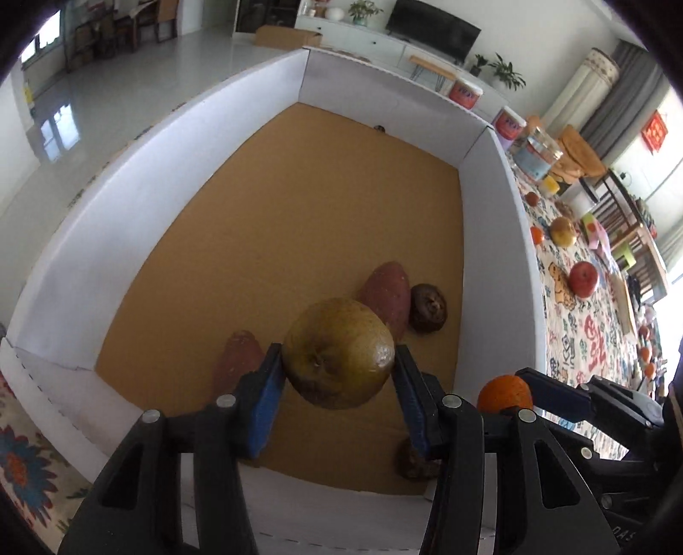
Work out how far pixel (376, 290) is from the camera's viewpoint. (in mm) ~197 mm
How far from the camera would you say pixel (428, 271) is (mm)? ~261 mm
What's the distance to pixel (554, 371) from the camera position (mm)? ~255 mm
Out of pixel (337, 222) and pixel (309, 141), which is closer in? pixel (337, 222)
